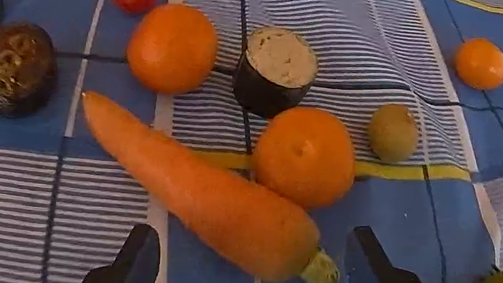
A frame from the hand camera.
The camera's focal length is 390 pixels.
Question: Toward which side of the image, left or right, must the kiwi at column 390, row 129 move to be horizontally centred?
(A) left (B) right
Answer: (A) left

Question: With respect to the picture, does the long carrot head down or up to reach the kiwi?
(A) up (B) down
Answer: (A) up

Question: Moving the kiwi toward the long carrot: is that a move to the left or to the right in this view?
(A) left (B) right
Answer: (A) left

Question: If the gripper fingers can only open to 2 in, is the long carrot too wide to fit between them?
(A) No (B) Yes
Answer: (A) No

